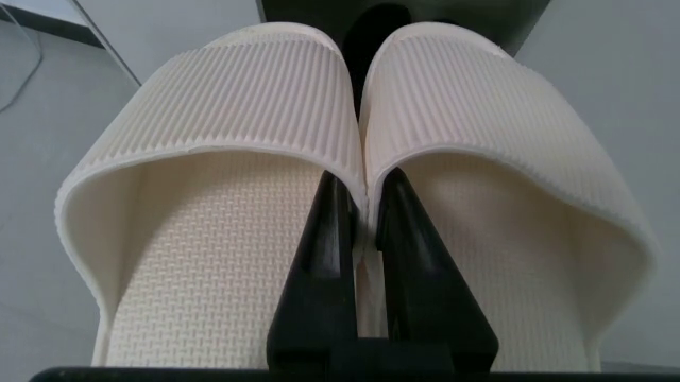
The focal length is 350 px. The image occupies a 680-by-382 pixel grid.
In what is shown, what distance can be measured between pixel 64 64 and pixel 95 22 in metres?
0.85

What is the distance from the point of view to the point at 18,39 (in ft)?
3.74

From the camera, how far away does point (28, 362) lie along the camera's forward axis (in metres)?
0.78

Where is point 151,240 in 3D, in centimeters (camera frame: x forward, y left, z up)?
(13.9, 7.5, -2.0)

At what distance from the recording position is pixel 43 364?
75.9 cm

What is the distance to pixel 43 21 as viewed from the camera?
1093 mm

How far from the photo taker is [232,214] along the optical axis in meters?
0.13

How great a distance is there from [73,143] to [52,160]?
7.1 centimetres

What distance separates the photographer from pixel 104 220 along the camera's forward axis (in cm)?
12.9

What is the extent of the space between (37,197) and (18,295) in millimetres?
258

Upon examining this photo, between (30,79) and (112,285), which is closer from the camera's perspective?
(112,285)

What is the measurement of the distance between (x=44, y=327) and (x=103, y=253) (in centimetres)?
95.7

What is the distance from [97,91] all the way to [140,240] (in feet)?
3.86

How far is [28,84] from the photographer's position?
107.6 cm

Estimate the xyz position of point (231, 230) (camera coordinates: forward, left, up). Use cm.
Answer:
(12.5, 3.8, -1.5)

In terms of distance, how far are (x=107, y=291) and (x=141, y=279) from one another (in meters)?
0.01

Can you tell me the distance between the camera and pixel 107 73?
3.553 ft

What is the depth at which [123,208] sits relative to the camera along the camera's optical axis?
0.442 feet

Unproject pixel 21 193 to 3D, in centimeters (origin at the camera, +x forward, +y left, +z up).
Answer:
(94.3, 86.3, -0.9)
